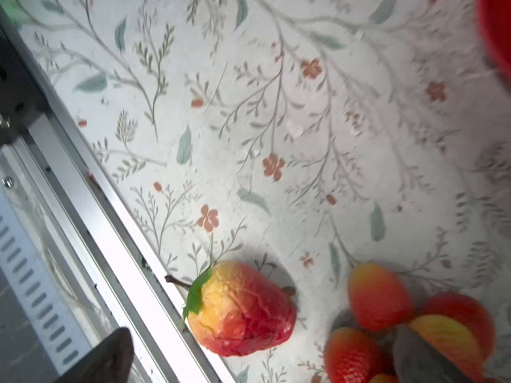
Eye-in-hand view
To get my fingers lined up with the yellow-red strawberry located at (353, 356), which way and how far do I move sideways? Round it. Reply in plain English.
The side-to-side move that centers the gripper on the yellow-red strawberry located at (353, 356) is 5 cm to the right.
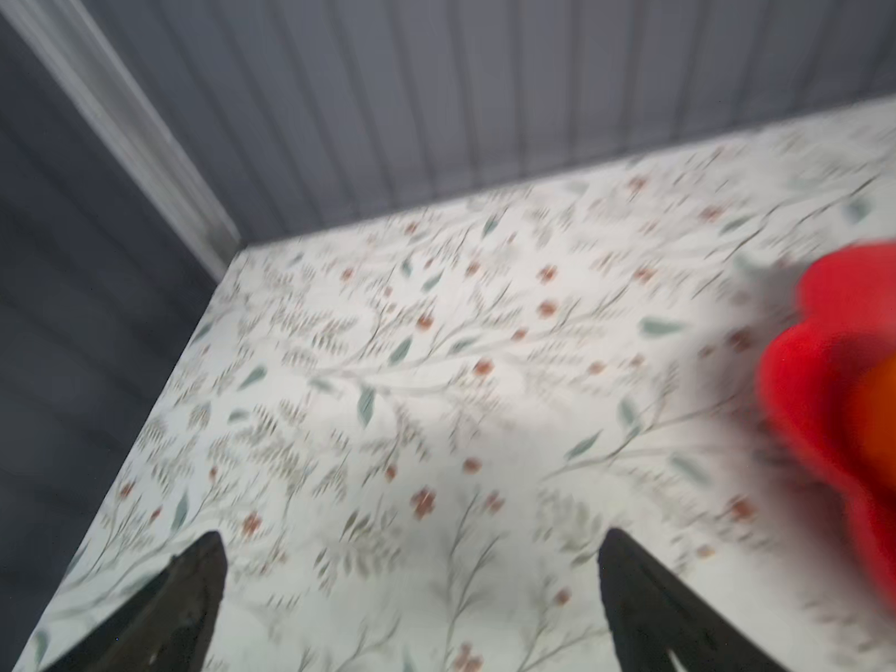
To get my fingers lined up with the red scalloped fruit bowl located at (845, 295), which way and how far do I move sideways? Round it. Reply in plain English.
The side-to-side move that centers the gripper on the red scalloped fruit bowl located at (845, 295) is 24 cm to the right.
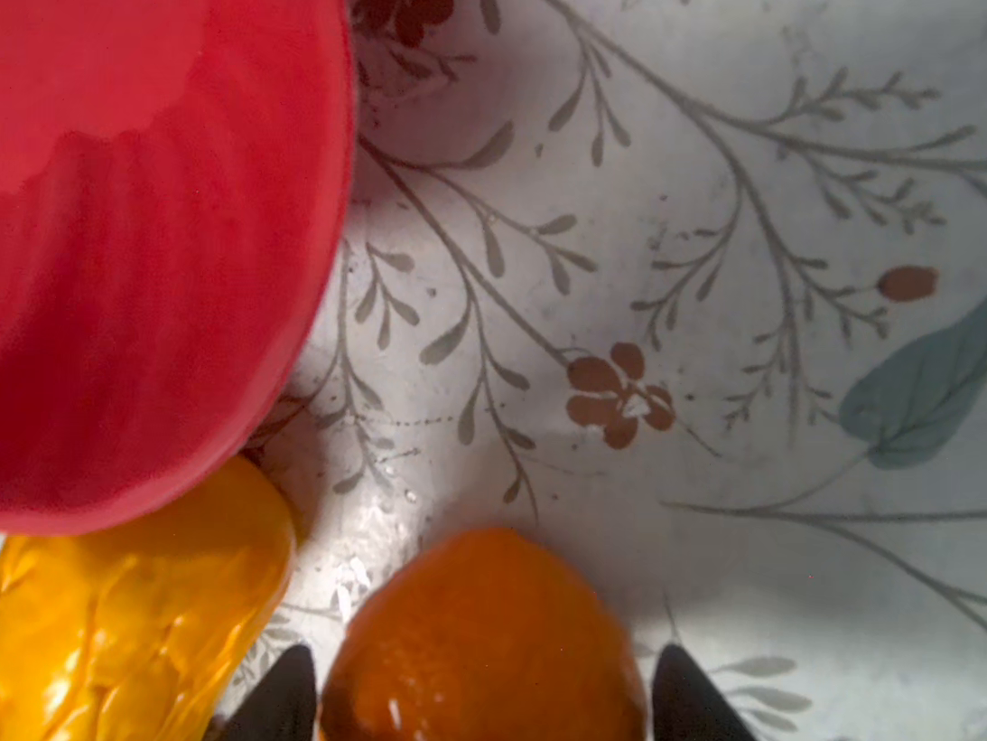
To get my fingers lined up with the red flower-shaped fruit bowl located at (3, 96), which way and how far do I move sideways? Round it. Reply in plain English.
The side-to-side move that centers the gripper on the red flower-shaped fruit bowl located at (3, 96) is 10 cm to the left.
